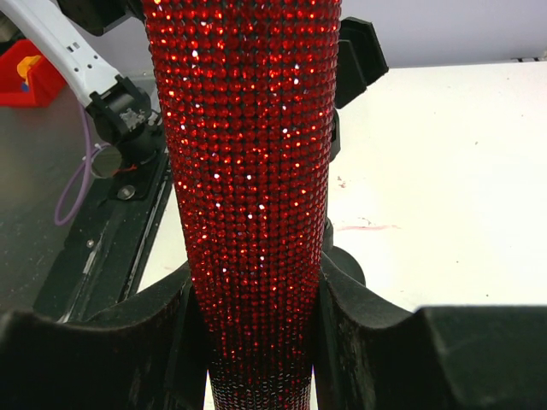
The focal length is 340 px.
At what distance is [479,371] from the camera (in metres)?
0.030

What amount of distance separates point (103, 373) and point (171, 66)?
55 millimetres

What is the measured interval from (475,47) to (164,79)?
824 mm

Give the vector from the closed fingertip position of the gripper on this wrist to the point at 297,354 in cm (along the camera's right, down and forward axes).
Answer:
(1.3, 2.4, -5.0)

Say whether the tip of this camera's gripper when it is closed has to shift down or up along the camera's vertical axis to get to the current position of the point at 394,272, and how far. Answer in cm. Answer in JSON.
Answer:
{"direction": "down", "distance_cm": 6.6}

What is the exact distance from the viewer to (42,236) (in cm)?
53.6

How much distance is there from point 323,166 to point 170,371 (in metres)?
0.058

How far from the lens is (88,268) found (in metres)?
0.489

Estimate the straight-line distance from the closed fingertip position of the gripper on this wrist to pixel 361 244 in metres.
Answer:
0.340

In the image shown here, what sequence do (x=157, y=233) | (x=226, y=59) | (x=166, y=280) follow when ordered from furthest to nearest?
1. (x=157, y=233)
2. (x=166, y=280)
3. (x=226, y=59)

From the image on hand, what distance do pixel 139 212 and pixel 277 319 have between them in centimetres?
50.6

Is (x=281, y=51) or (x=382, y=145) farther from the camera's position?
(x=382, y=145)

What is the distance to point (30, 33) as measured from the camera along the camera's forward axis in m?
0.447

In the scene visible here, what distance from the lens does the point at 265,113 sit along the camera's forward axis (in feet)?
0.213

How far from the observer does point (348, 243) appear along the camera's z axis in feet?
1.532

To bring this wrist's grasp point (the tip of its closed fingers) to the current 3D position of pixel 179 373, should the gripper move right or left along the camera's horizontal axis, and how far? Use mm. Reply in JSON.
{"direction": "left", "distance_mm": 17}

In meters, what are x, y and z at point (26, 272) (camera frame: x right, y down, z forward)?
(-0.374, 0.098, 0.498)

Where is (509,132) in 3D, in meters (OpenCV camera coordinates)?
(0.388, -0.123, 0.551)

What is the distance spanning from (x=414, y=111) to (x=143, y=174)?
1.637ft

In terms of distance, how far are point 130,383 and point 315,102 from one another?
63 mm

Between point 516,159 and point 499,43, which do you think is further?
point 499,43

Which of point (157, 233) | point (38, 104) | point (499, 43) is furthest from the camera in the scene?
point (38, 104)

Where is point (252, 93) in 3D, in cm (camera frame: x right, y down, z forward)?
(-0.4, -2.1, 6.3)

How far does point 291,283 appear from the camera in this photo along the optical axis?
86mm

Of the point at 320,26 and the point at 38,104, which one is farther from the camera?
the point at 38,104

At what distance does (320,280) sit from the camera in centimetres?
10.0

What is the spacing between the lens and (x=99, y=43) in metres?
0.754
